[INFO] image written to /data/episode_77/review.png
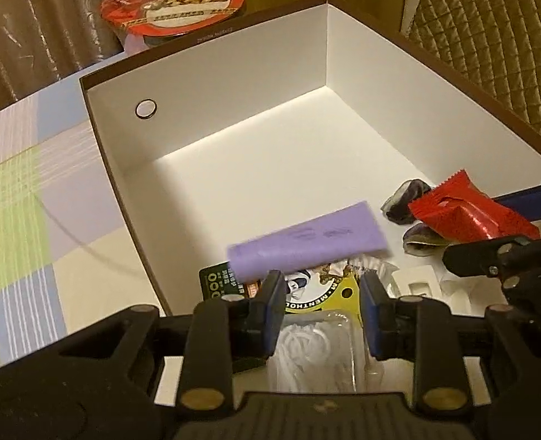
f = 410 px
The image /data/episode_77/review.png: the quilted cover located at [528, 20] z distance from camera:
493mm
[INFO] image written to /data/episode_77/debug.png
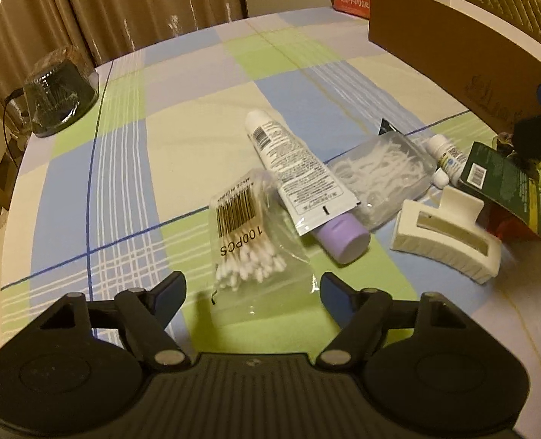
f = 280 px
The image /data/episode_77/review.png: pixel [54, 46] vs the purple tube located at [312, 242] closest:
the purple tube located at [312, 242]
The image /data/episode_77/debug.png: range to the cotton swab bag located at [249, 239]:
173mm
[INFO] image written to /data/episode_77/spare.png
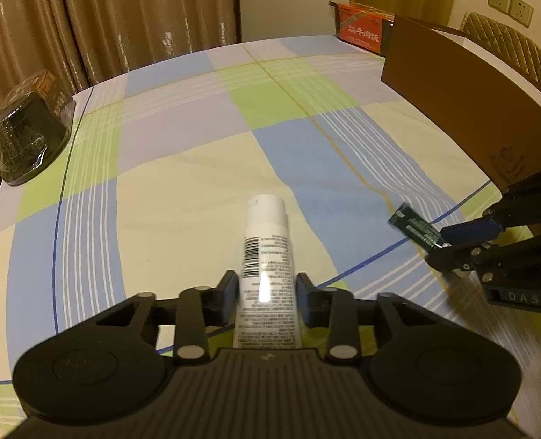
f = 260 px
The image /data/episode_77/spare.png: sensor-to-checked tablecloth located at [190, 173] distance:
223mm
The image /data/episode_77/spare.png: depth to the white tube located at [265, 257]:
149mm
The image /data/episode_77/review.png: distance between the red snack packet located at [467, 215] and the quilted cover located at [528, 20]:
513mm
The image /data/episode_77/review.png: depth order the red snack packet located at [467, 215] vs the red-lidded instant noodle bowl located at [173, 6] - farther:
the red-lidded instant noodle bowl
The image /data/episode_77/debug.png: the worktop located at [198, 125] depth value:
289mm
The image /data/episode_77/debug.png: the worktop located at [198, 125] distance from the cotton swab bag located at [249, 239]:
175mm
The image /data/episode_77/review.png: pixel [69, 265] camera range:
336mm
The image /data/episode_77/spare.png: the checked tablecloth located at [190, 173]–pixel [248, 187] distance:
56mm
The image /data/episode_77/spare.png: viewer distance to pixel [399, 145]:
252mm
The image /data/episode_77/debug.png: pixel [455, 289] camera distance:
168mm
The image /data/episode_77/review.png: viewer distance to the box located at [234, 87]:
379mm
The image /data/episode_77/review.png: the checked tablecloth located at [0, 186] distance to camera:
394mm
